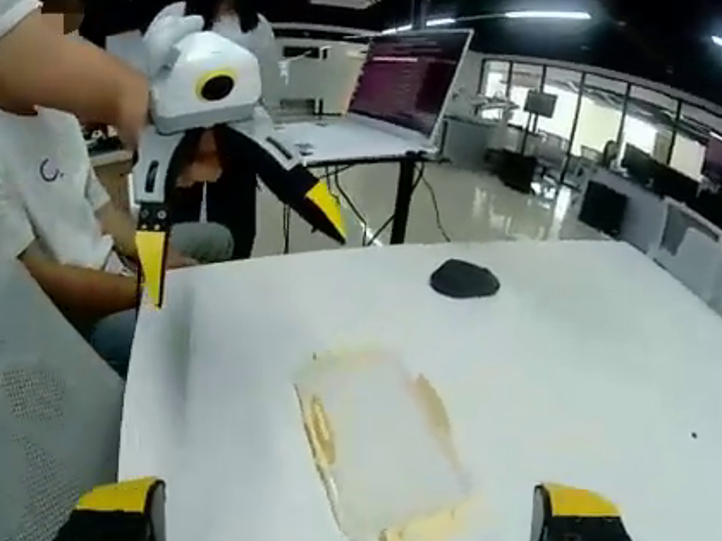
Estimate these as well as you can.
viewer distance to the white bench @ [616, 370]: 37.3 cm
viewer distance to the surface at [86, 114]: 24.9 cm
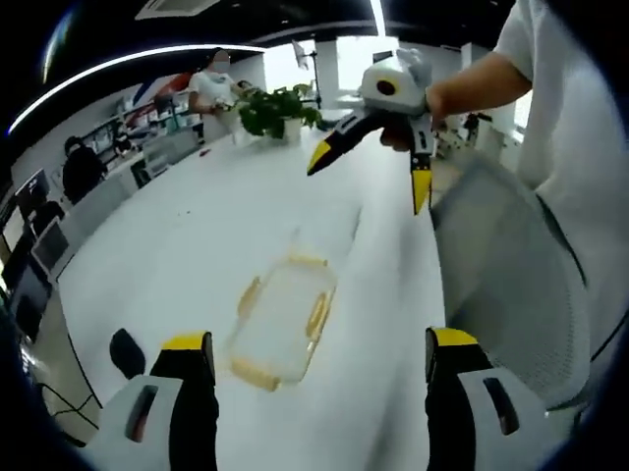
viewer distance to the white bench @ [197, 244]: 38.3 cm
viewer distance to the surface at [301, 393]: 18.1 cm
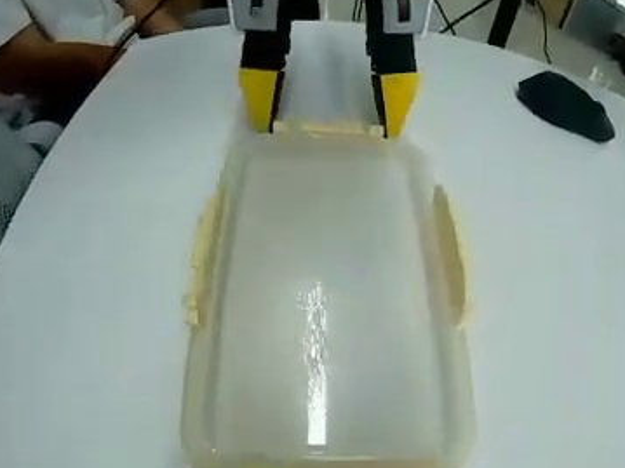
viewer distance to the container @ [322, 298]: 15.4 cm
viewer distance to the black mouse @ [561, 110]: 25.8 cm
